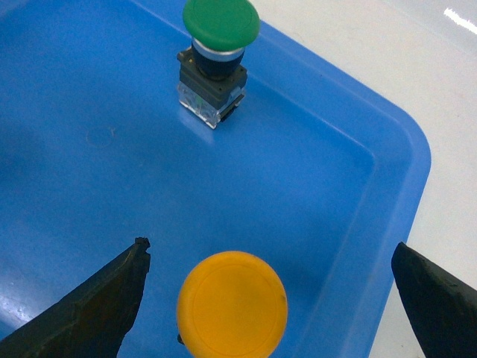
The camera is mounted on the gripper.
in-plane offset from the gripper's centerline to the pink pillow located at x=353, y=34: pink pillow not found
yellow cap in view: yes
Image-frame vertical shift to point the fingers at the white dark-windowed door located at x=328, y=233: no white dark-windowed door visible
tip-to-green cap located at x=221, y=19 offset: left by 21 millimetres; up by 69 millimetres; forward by 87 millimetres
